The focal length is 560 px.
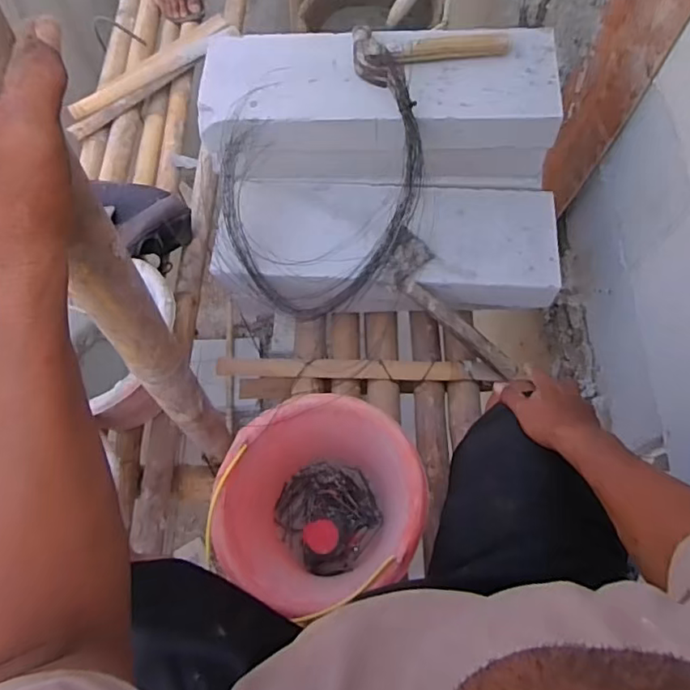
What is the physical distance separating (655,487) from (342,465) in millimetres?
526

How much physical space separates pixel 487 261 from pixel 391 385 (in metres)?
0.287

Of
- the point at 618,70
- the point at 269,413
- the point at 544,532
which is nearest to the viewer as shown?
the point at 544,532

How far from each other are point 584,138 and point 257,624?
108.2 cm

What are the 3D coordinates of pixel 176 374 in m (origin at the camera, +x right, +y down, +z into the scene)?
(-0.199, 0.035, 0.668)

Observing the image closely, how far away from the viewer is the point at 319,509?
0.950m

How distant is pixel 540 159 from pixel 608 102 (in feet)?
0.615

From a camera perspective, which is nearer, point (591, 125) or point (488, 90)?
point (488, 90)

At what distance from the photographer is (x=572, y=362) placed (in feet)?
3.887

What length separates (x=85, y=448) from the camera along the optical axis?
348 mm

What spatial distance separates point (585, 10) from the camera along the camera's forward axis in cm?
116.8

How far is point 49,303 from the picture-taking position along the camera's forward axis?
0.324m

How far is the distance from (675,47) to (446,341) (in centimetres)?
59.1

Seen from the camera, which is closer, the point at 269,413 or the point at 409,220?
the point at 269,413

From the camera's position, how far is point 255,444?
0.812 metres

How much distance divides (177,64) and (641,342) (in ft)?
3.941

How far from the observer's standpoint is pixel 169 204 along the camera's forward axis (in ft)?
3.451

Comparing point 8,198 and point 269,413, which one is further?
point 269,413

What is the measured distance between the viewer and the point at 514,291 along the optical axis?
0.977 meters

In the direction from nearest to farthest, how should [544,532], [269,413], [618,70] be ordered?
[544,532], [269,413], [618,70]

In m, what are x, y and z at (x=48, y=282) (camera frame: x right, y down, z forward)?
(-0.169, -0.036, 0.321)

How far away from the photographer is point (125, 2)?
151.3 cm

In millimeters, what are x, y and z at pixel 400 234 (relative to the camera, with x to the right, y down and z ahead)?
(93, -185, 942)
